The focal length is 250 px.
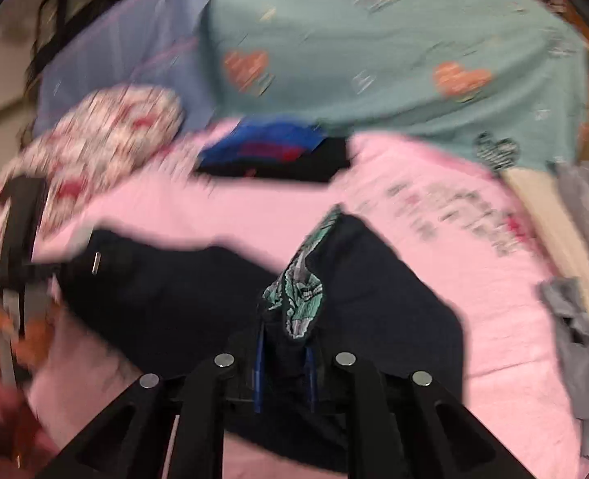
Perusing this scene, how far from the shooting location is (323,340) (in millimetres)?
86

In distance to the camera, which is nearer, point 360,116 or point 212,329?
point 212,329

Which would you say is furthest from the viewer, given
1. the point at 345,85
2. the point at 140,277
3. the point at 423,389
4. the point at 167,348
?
the point at 345,85

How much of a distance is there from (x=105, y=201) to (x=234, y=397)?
57.8 centimetres

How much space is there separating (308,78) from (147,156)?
1.615ft

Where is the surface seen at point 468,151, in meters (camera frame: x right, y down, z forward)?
(0.503, -0.256, 0.561)

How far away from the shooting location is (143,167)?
560mm

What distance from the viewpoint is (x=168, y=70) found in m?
0.623

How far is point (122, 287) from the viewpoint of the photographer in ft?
0.765

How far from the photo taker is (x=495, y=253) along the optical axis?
1.043 feet

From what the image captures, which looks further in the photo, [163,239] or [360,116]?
[360,116]

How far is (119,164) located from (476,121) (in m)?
0.953

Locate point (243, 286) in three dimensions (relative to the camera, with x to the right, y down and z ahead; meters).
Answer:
(-0.053, 0.048, 0.252)

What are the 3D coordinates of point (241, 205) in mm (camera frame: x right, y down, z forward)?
(-87, -56, 407)

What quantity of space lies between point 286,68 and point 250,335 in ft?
2.301

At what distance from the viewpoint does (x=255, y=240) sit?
33.8 cm

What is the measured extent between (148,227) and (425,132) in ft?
2.262

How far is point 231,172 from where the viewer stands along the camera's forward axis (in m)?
0.475

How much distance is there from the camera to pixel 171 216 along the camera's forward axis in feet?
1.273

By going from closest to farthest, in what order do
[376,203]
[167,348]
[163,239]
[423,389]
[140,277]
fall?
[423,389] → [167,348] → [140,277] → [163,239] → [376,203]

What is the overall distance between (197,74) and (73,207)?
525 millimetres

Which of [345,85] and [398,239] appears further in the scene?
[345,85]

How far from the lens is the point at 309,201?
41.5 centimetres
